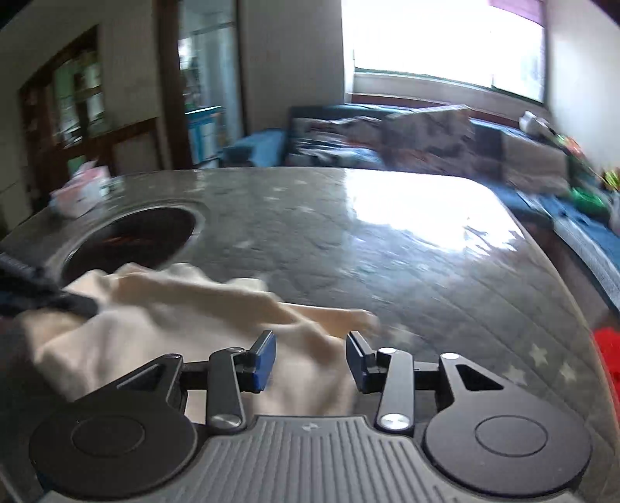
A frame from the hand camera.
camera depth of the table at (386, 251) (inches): 12.2
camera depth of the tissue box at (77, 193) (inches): 18.0
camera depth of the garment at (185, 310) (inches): 8.5
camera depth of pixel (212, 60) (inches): 123.8
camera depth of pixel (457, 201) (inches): 16.9
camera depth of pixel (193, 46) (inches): 108.9
